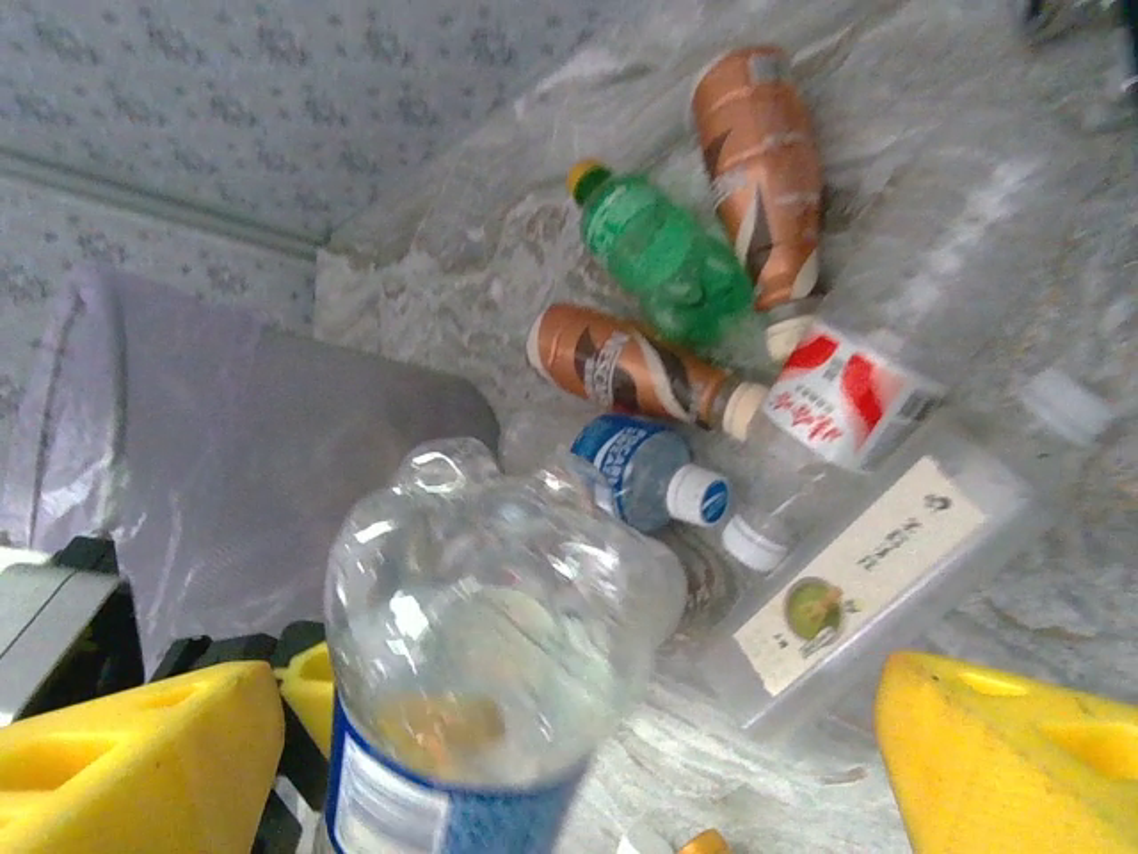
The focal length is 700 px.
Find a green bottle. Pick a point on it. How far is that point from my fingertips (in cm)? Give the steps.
Where the fingertips would meet: at (579, 690), depth: about 9.3 cm
Green bottle: at (689, 283), depth: about 38.0 cm
Ahead = object depth - fingertip depth = 38.0 - 9.3 = 28.7 cm
Right of the fingertips: about 6.3 cm
Down from the fingertips: about -11.4 cm
Straight-line distance = sqrt(ahead^2 + right^2 + down^2) = sqrt(28.7^2 + 6.3^2 + (-11.4)^2) = 31.5 cm
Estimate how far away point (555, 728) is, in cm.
12.3
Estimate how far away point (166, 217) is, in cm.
79.3
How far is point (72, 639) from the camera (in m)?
0.132
